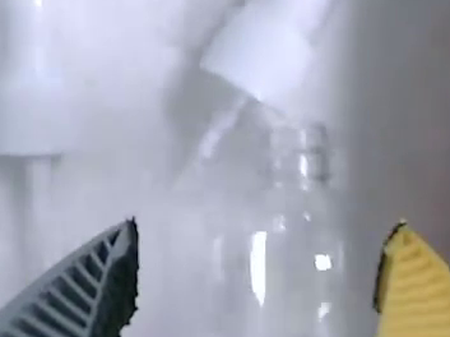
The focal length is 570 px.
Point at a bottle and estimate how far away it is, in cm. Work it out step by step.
Location: (281, 303)
Edge pixels: (212, 284), (347, 284)
Apparent span = 347 - 212 = 135 px
Real span ~ 3.7 cm
Depth = focal length * real span / apparent span = 570 * 3.7 / 135 = 15.6 cm
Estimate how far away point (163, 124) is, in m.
0.154
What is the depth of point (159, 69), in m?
0.152
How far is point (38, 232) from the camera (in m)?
0.159
